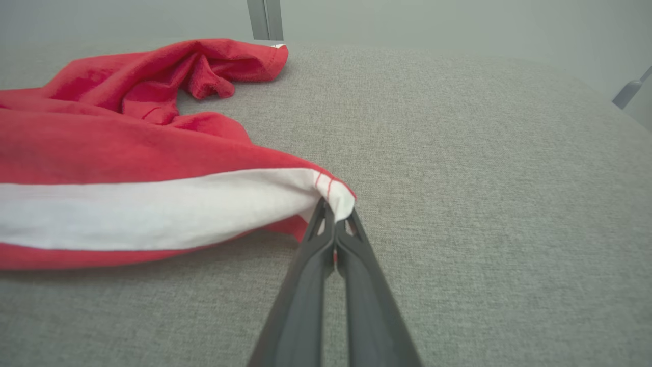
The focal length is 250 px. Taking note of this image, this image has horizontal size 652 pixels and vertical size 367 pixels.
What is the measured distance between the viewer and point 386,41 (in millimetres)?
607

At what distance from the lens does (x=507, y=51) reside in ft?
1.975

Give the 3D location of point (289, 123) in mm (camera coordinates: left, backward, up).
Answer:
(29, -200, 46)

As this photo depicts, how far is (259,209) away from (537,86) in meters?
0.330

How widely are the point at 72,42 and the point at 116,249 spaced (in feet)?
1.387

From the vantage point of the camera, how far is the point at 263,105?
0.215 metres

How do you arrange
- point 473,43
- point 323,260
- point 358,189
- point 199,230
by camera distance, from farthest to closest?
1. point 473,43
2. point 358,189
3. point 199,230
4. point 323,260

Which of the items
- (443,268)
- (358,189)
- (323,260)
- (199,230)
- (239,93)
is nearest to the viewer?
(323,260)

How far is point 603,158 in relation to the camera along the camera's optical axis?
193mm

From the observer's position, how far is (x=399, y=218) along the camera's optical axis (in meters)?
0.148

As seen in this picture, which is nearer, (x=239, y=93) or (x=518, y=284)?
(x=518, y=284)

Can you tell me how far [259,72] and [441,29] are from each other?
21.62 inches

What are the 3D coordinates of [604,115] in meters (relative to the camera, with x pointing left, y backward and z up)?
(-0.281, -0.239, 0.066)

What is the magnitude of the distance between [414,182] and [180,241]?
138 millimetres

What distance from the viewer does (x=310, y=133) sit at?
194mm

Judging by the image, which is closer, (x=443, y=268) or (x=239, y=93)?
(x=443, y=268)

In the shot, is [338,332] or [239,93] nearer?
[338,332]

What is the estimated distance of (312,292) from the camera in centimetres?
6.3

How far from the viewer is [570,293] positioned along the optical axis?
12.3cm

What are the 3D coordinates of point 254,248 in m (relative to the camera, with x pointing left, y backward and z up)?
(0.038, -0.135, -0.036)

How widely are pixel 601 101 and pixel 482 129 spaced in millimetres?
189

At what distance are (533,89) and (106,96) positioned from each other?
1.300ft

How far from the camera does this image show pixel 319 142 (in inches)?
7.35
